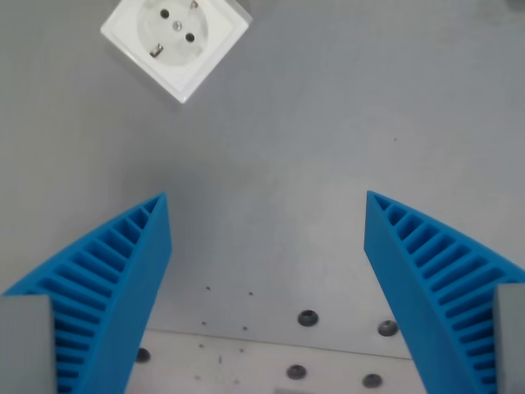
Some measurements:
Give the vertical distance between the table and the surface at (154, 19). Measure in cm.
Its height is 3.5 cm.
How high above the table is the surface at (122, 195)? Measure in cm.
Its height is 0.0 cm.
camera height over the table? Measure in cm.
It's 34.2 cm up.
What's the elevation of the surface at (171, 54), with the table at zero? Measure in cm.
Its height is 4.0 cm.
